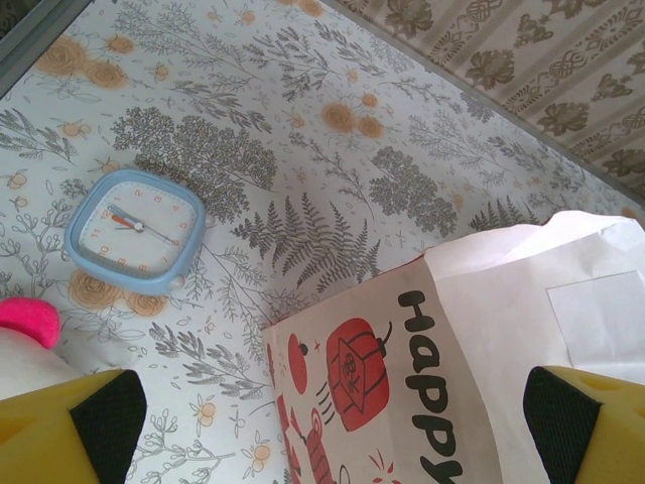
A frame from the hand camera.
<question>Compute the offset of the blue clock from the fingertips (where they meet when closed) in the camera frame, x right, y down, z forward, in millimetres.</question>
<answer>-153, -43, 217</answer>
